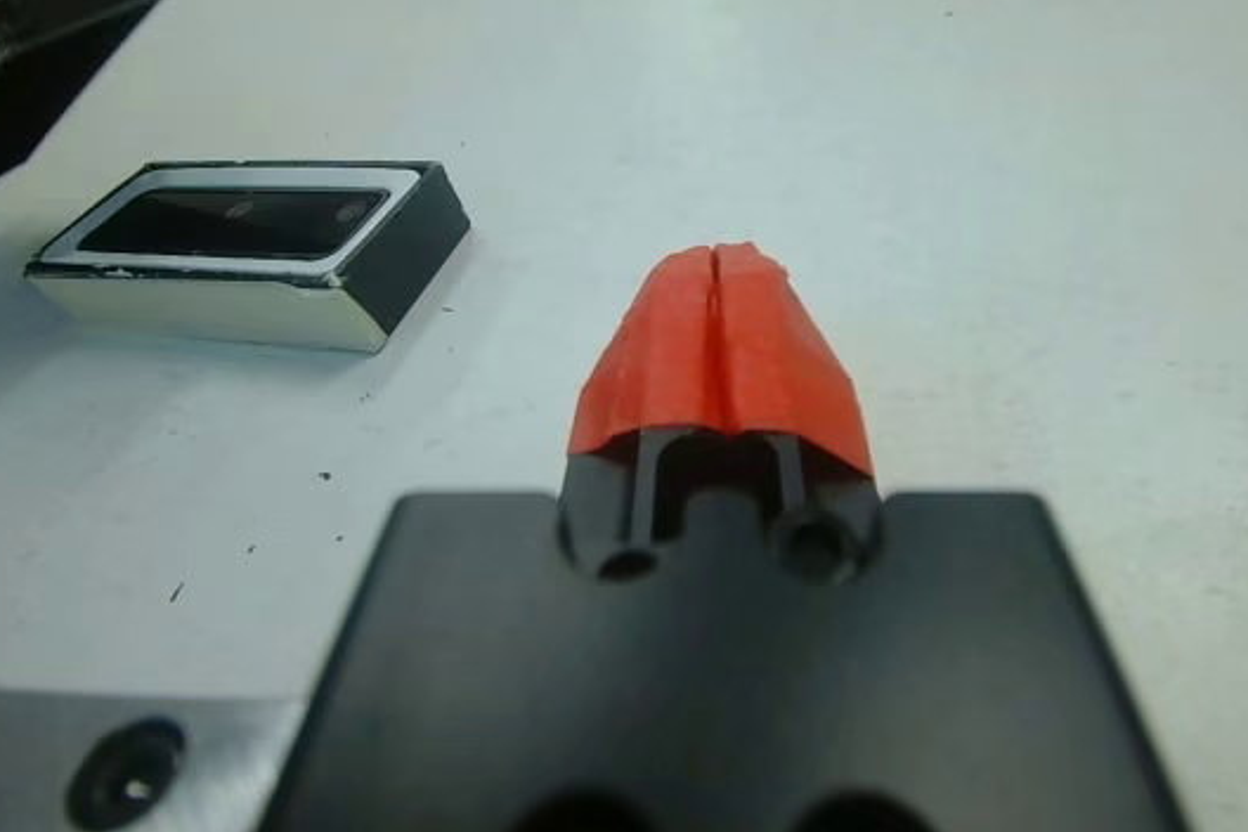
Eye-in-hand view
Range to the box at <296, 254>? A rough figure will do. It's 0.16 meters away.
